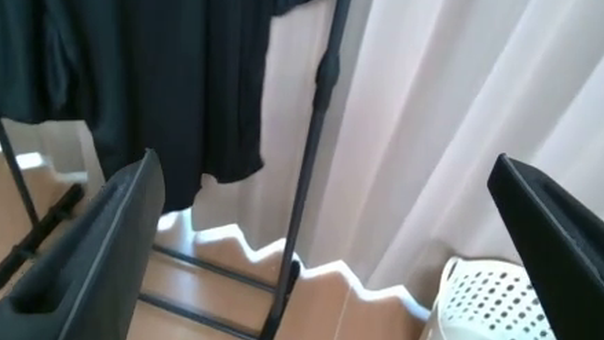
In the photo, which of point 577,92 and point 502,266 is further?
point 502,266

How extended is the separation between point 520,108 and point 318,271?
28.65 inches

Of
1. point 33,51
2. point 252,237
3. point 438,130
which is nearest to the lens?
point 33,51

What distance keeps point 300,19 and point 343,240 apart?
700mm

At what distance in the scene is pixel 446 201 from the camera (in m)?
1.089

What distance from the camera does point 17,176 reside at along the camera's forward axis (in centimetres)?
128.6

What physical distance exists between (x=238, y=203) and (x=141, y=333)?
1.440 feet

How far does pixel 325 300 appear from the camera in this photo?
4.052 feet

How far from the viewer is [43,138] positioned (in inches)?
50.05

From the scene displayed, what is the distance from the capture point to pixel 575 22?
712 mm

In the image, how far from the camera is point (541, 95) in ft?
2.687

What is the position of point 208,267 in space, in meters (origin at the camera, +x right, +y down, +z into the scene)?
(-0.265, 0.277, 1.248)

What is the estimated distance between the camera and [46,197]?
4.440ft

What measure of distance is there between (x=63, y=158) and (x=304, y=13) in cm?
90.1

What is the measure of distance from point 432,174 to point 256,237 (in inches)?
22.50

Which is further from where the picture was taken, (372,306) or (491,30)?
(372,306)

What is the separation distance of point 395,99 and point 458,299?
64.0 cm

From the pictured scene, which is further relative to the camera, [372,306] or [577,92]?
[372,306]

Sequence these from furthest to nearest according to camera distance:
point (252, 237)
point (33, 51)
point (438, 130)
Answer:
1. point (252, 237)
2. point (438, 130)
3. point (33, 51)

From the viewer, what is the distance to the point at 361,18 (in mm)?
838

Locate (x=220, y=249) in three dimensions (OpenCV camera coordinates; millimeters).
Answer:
(-239, 236, 1303)

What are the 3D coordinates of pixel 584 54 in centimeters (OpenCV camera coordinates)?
(46.1, -18.9, 73.6)

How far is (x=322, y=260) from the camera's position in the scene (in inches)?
53.90
